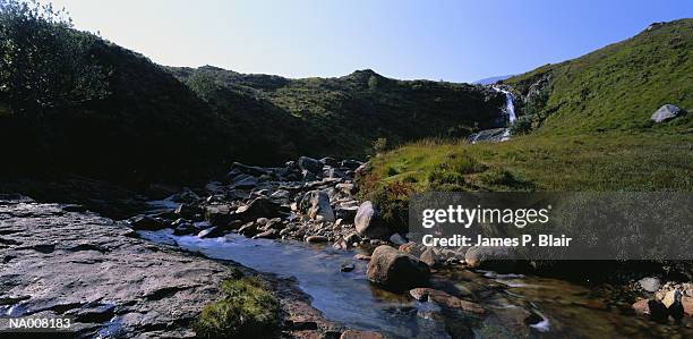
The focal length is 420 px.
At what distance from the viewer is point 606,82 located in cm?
5678

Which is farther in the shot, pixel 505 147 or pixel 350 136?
pixel 350 136

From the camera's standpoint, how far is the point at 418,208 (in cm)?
1588

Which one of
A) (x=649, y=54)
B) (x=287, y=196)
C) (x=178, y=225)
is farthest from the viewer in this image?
(x=649, y=54)

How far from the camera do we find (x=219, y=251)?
49.9 feet

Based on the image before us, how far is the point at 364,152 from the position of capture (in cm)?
5616

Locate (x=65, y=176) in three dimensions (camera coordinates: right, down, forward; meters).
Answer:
(-18.10, 0.44, 27.08)

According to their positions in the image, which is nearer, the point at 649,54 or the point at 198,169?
the point at 198,169

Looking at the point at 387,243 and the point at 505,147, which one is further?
the point at 505,147

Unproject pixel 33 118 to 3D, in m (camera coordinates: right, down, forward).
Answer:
(-21.66, -3.53, 29.12)

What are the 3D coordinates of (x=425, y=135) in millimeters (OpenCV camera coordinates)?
(13868, -5986, 74188)

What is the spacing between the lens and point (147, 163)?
34062 millimetres

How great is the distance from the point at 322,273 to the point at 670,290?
27.9ft

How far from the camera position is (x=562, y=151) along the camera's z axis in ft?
81.7

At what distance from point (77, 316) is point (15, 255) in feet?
14.7

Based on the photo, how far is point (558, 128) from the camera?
46531 millimetres

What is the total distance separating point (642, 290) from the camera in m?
10.1

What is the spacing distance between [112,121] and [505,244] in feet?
113

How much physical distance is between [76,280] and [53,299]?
3.28 feet

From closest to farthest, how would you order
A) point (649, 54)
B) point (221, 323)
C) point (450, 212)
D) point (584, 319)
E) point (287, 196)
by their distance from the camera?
point (221, 323), point (584, 319), point (450, 212), point (287, 196), point (649, 54)

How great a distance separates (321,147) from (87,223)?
40975 mm

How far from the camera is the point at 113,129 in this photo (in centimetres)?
3500

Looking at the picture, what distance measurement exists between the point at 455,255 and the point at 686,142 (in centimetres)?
2179
